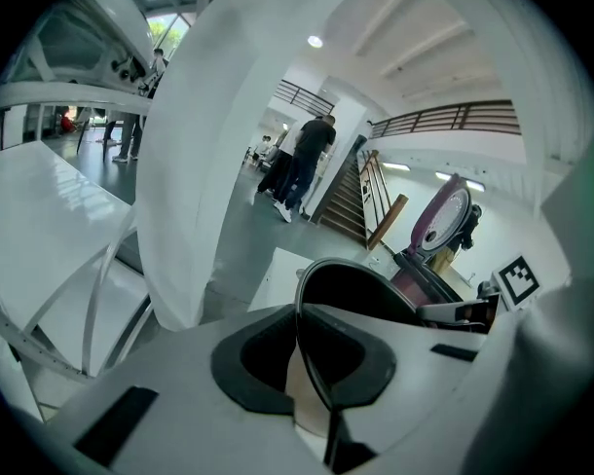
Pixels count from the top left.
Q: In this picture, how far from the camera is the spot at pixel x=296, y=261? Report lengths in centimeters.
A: It's roughly 43.5 cm from the lens.
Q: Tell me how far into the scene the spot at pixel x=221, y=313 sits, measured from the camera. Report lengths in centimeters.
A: It's 70.3 cm away.
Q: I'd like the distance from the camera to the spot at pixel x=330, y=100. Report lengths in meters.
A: 4.120 m.
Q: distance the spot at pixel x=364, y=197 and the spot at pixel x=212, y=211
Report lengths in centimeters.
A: 383.0 cm
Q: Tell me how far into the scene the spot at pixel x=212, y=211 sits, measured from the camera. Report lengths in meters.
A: It's about 0.423 m away.
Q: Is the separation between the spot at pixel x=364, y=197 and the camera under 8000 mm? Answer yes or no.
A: yes
